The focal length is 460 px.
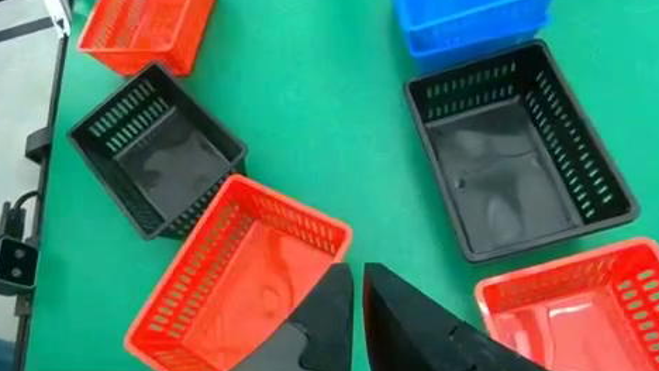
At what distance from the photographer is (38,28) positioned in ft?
6.64

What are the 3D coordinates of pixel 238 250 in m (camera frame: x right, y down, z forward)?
(-0.079, 0.056, 0.393)

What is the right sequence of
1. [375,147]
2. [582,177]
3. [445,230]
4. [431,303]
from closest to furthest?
[431,303], [582,177], [445,230], [375,147]

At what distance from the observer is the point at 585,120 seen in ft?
1.06

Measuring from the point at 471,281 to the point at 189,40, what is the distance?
14.46 inches

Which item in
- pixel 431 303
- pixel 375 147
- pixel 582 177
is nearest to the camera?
pixel 431 303

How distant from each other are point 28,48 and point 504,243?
2284 millimetres

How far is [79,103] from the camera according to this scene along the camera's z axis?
1.668ft

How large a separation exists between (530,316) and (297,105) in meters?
0.28

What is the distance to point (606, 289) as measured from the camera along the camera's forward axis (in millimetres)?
326

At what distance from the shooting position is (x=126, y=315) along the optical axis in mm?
389

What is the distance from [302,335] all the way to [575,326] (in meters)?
0.32

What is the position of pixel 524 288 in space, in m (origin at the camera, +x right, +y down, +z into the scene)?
(0.129, 0.068, 0.305)

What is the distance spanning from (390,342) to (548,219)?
1.037ft

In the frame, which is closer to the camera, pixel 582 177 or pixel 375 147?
pixel 582 177

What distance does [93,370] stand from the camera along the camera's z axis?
372mm

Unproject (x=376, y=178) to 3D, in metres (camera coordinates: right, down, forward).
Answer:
(0.041, -0.006, 0.404)

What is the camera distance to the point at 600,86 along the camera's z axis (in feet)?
1.32

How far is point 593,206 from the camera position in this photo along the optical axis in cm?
32.9

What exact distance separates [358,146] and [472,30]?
5.23 inches

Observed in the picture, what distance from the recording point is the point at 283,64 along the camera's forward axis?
0.48 metres

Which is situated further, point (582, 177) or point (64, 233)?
point (64, 233)

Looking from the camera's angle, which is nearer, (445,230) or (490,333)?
(490,333)
